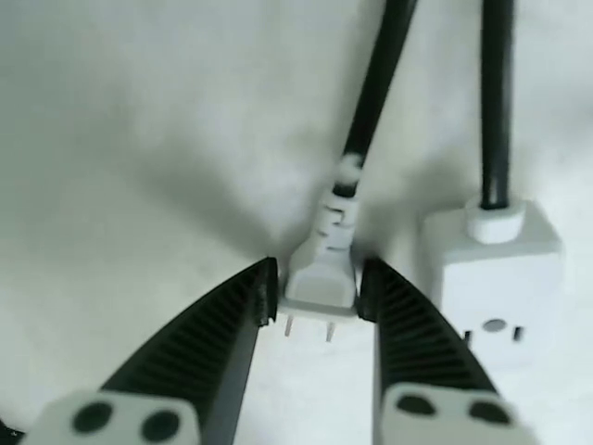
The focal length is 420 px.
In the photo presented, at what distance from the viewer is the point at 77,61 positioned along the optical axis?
9.2cm

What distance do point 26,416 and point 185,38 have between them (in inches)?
8.67

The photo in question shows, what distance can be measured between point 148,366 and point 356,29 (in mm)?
83

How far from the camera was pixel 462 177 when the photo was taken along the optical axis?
0.107m

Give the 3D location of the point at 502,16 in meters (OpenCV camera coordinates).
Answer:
(0.040, -0.038, 0.080)

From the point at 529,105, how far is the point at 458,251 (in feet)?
0.119

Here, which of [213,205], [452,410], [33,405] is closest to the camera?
[452,410]

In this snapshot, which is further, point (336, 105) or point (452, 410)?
point (336, 105)

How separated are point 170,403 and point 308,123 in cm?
6.5

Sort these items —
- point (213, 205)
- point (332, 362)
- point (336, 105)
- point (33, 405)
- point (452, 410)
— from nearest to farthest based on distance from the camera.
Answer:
1. point (452, 410)
2. point (336, 105)
3. point (213, 205)
4. point (332, 362)
5. point (33, 405)

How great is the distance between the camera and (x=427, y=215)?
116 millimetres

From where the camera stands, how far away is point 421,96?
9.4 cm

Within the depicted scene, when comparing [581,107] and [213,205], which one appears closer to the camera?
[581,107]

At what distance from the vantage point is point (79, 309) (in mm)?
153

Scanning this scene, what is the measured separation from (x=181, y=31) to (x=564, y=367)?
0.568ft

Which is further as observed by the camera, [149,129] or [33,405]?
[33,405]

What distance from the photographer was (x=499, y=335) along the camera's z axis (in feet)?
0.376

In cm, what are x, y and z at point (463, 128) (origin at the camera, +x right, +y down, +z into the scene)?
(4.0, -2.0, 9.8)

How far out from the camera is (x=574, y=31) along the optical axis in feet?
0.270

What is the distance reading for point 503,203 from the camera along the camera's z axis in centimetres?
9.9

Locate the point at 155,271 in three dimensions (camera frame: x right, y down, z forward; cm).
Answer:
(-4.4, 1.8, 13.6)

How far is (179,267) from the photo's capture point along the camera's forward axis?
134mm

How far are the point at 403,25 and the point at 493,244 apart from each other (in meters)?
0.054
